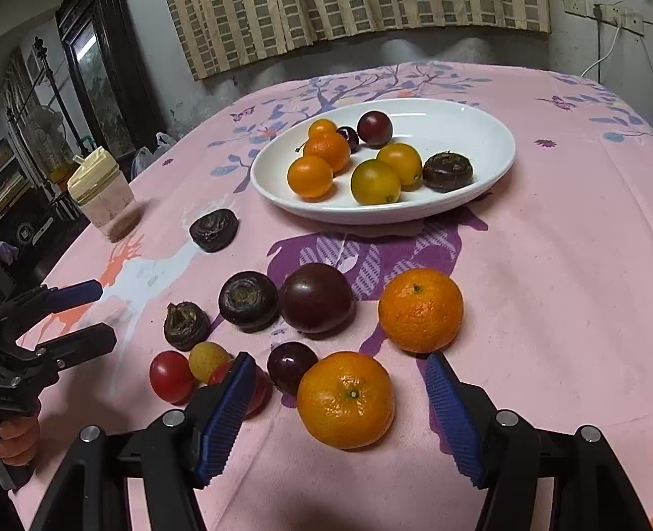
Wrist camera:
Operator: Give me the depth of the cherry near <291, 360>. Answer in a sentence.
Robot: The depth is 14.3 centimeters.
Operator: Looking at this photo, is the lidded cup near <104, 196> or the dark plum near <318, 297> farther from where the picture was taken? Answer in a sentence.
Robot: The lidded cup is further.
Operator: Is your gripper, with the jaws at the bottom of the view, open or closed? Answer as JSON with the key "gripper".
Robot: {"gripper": "open"}
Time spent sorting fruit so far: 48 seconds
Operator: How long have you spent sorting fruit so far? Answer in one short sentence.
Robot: I have spent 48 seconds sorting fruit so far.
Operator: How far back from the lens is the white plate near <486, 136>? Answer in a sentence.
Robot: The depth is 27.0 centimeters.
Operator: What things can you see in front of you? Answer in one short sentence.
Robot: I see a white plate of small fruits, two oranges, several dark and red fruits, a lidded cup and a pink patterned tablecloth.
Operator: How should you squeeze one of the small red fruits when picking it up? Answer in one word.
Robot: Gently
